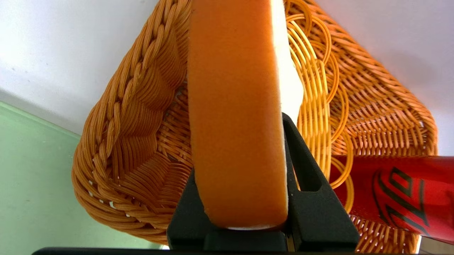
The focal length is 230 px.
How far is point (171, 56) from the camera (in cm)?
15.0
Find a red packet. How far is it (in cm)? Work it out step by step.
Pixel: (393, 194)
Endpoints: (401, 157), (401, 229)
Apparent size = 229 - 157 = 72 px
Actual size: about 5.1 cm
Depth = focal length * actual size / apparent size = 230 * 5.1 / 72 = 16.3 cm
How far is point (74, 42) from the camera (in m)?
0.186
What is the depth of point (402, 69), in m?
0.210
